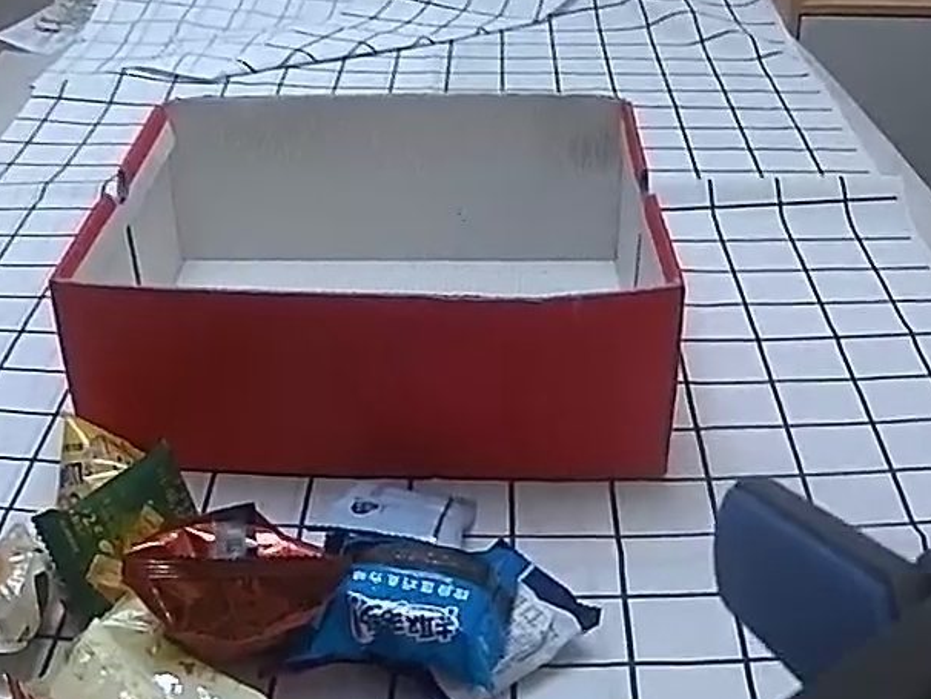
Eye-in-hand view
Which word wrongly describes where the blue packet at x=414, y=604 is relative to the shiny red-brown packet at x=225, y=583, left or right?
left
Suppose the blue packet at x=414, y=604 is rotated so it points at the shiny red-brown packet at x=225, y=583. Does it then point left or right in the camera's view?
left
